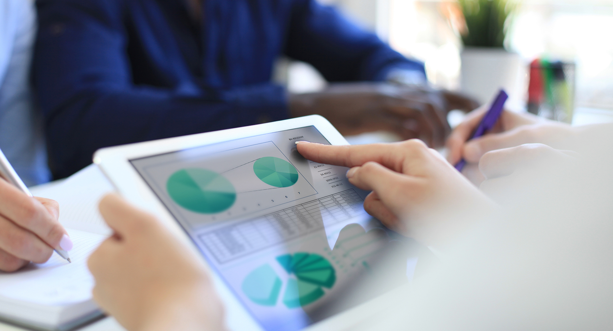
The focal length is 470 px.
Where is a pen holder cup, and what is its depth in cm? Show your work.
Position in the image: (551, 89)
Opposite edges: (549, 61), (556, 120)
Size in pixels = √((556 - 549)² + (120 - 61)²) = 59 px
Real size ≈ 9.4 cm
Distance from the camera = focal length · real size / size in pixels = 470 · 9.4 / 59 = 74.9 cm
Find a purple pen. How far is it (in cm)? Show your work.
Position in the image: (487, 121)
Opposite edges: (457, 170), (506, 92)
Size in pixels = √((506 - 457)² + (170 - 92)²) = 92 px
Real size ≈ 10.9 cm
Distance from the camera = focal length · real size / size in pixels = 470 · 10.9 / 92 = 55.7 cm
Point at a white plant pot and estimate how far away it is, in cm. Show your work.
Position in the image: (490, 73)
Opposite edges: (462, 66), (521, 81)
Size in pixels = √((521 - 462)² + (81 - 66)²) = 61 px
Real size ≈ 11.1 cm
Distance from the camera = focal length · real size / size in pixels = 470 · 11.1 / 61 = 85.5 cm
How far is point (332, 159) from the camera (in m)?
0.372
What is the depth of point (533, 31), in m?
1.204
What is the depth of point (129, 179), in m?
0.301
